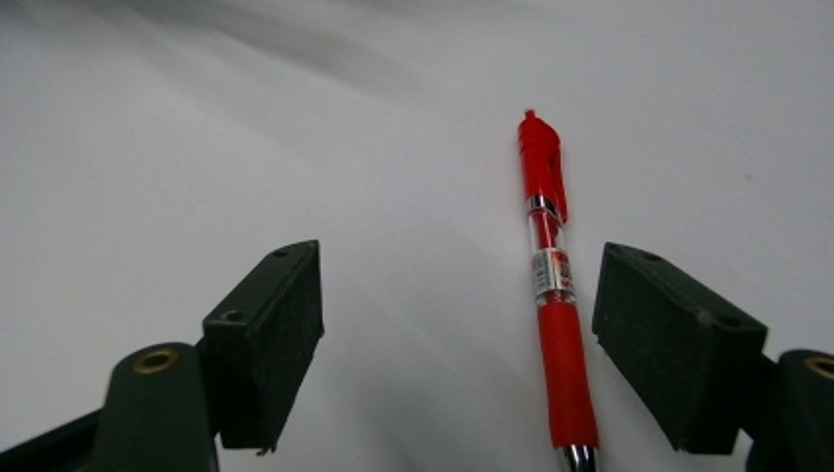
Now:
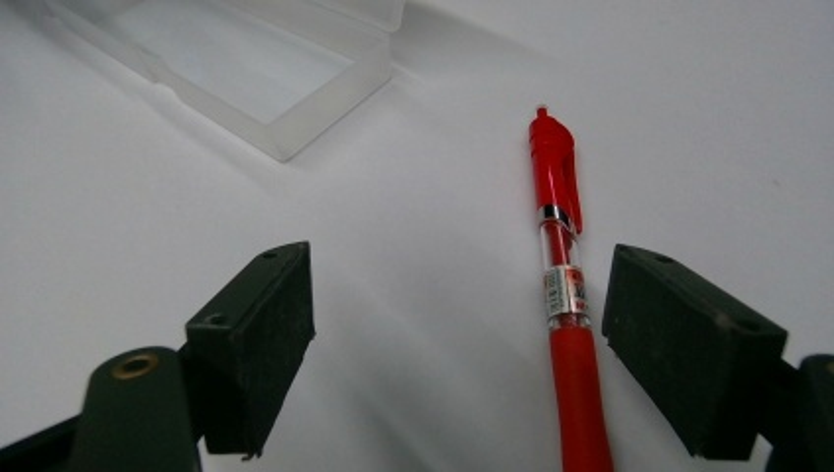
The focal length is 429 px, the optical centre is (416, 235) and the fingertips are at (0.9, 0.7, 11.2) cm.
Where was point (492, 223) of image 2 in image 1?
[484, 214]
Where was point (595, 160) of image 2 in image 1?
[580, 159]
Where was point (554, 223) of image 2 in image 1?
[540, 211]
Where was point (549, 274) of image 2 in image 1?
[537, 256]
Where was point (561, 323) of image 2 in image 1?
[548, 300]
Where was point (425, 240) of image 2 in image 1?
[421, 231]
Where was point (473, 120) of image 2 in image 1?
[465, 122]
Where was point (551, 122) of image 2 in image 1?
[539, 123]
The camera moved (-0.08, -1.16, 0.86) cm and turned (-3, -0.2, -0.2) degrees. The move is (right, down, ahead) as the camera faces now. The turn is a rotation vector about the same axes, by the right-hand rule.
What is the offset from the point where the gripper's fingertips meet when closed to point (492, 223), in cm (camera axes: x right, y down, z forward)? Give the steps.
Match in image 1: (484, 214)
Lens distortion: small
Without the rotation = (484, 214) rotated by (3, 0.2, 0.2) degrees = (486, 192)
Parallax in y = 192 − 223 = -31 px
Pixels from centre = 192 − 235 = -43 px
Depth = (focal length × move down − pixels from centre × move ahead) ÷ parallax = (429 × (-1.16) − (-43) × 0.86) ÷ (-31) = (-497.64 − (-36.98)) ÷ (-31) = -460.66 ÷ (-31) = 14.9 cm
Right of the camera = (x − centre x) × depth ÷ focal length = (492 − 416) × 14.9 ÷ 429 = 2.6 cm
Down from the camera = (y − centre y) × depth ÷ focal length = (223 − 235) × 14.9 ÷ 429 = -0.4 cm
From the fingertips = (right, down, depth) − fingertips = (2.6, -0.4, 14.9) − (0.9, 0.7, 11.2) = (1.7, -1.1, 3.7) cm
Between the fingers? no
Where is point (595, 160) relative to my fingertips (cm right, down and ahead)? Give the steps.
Match in image 1: (580, 159)
Lens distortion: small
Without the rotation = (580, 159) rotated by (3, 0.2, 0.2) degrees = (584, 136)
Parallax in y = 136 − 160 = -24 px
Pixels from centre = 136 − 235 = -99 px
Depth = (focal length × move down − pixels from centre × move ahead) ÷ parallax = (429 × (-1.16) − (-99) × 0.86) ÷ (-24) = (-497.64 − (-85.14)) ÷ (-24) = -412.5 ÷ (-24) = 17.2 cm
Right of the camera = (x − centre x) × depth ÷ focal length = (595 − 416) × 17.2 ÷ 429 = 7.2 cm
Down from the camera = (y − centre y) × depth ÷ focal length = (160 − 235) × 17.2 ÷ 429 = -3.0 cm
From the fingertips = (right, down, depth) − fingertips = (7.2, -3.0, 17.2) − (0.9, 0.7, 11.2) = (6.3, -3.7, 6.0) cm
Between the fingers? no
